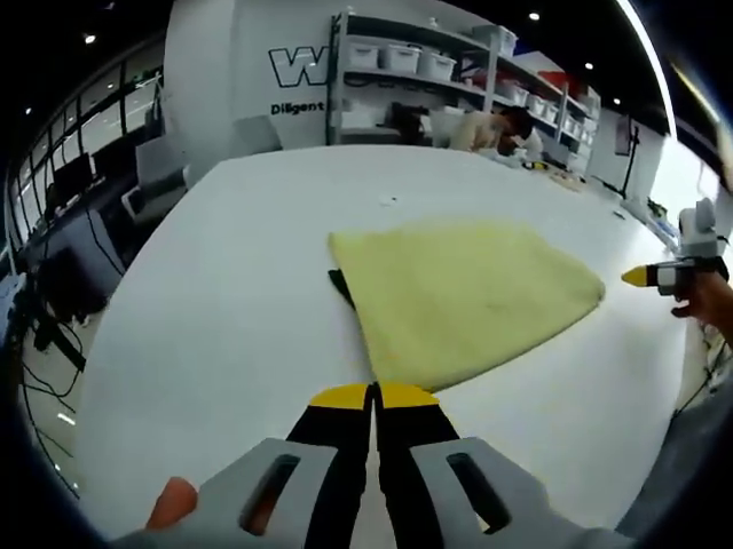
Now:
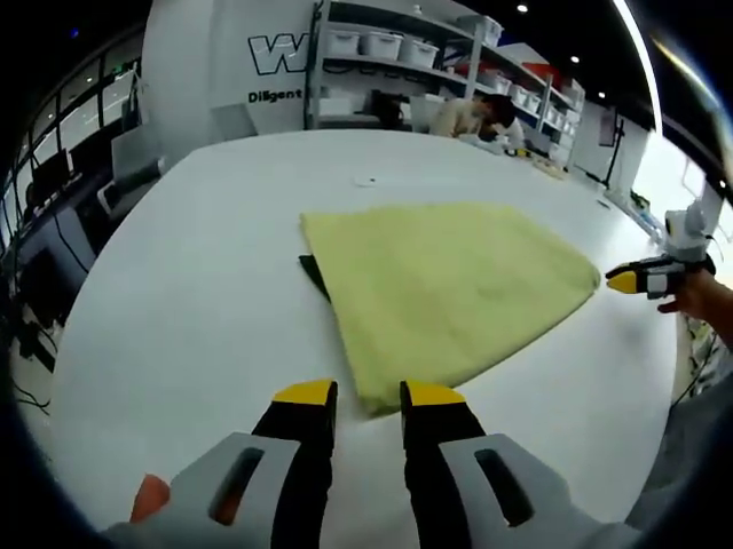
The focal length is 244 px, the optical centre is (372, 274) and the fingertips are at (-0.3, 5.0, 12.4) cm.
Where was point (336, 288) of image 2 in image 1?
[361, 302]
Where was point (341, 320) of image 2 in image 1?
[366, 331]
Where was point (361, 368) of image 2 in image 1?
[382, 371]
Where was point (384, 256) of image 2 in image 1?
[404, 273]
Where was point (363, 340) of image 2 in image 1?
[384, 347]
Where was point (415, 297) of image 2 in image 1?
[430, 310]
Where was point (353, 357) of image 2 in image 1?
[376, 362]
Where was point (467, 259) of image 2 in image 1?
[479, 275]
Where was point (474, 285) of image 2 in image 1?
[485, 299]
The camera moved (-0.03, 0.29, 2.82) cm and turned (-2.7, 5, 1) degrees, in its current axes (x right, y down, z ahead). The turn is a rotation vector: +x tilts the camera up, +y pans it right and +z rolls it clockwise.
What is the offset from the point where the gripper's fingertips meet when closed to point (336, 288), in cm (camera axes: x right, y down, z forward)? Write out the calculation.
Same point in image 1: (361, 302)
Lens distortion: small
Without the rotation = (361, 302) rotated by (2.7, -5, -1) degrees = (340, 291)
Shift in x = 340 − 336 = 4 px, too small to triangulate
Estimated depth ≈ 18.9 cm
Right of the camera = (x − centre x) × depth / focal length = (336 − 372) × 18.9 / 244 = -2.8 cm
Down from the camera = (y − centre y) × depth / focal length = (288 − 274) × 18.9 / 244 = 1.1 cm
From the fingertips = (right, down, depth) − fingertips = (-2.8, 1.1, 18.9) − (-0.3, 5.0, 12.4) = (-2.5, -3.9, 6.5) cm
Is that point where the fingertips would close? no
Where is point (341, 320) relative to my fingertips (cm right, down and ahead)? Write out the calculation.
Same point in image 1: (366, 331)
Lens distortion: small
Without the rotation = (366, 331) rotated by (2.7, -5, -1) degrees = (346, 320)
Shift in x = 346 − 341 = 5 px, too small to triangulate
Estimated depth ≈ 16.6 cm
Right of the camera = (x − centre x) × depth / focal length = (341 − 372) × 16.6 / 244 = -2.1 cm
Down from the camera = (y − centre y) × depth / focal length = (320 − 274) × 16.6 / 244 = 3.1 cm
From the fingertips = (right, down, depth) − fingertips = (-2.1, 3.1, 16.6) − (-0.3, 5.0, 12.4) = (-1.8, -1.9, 4.2) cm
Is that point where the fingertips would close? no
